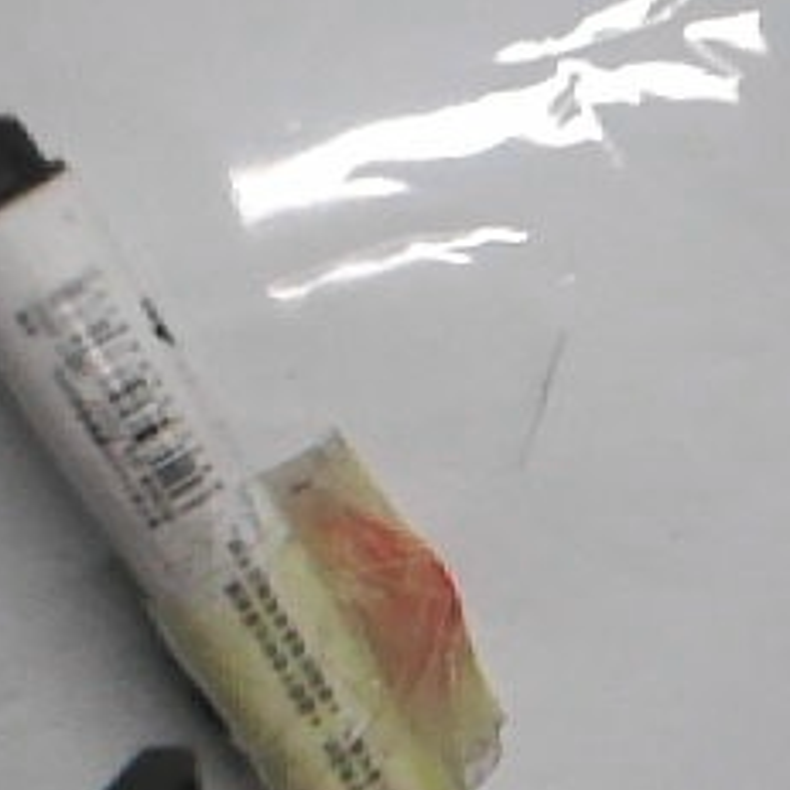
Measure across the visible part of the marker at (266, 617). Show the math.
Physical size ≈ 1.7 cm
Edge pixels: (188, 669), (323, 581)
Size in pixels = √((323 − 188)² + (669 − 581)²) = 161 px
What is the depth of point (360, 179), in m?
0.190
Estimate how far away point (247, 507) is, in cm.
17.5
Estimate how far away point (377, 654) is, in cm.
18.5
